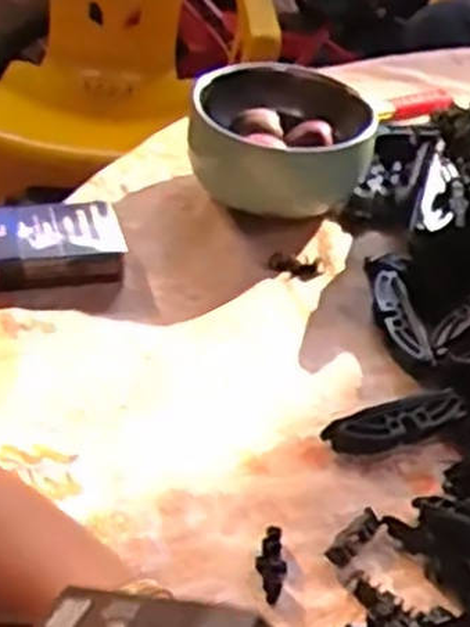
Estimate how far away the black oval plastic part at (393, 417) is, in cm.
44.0
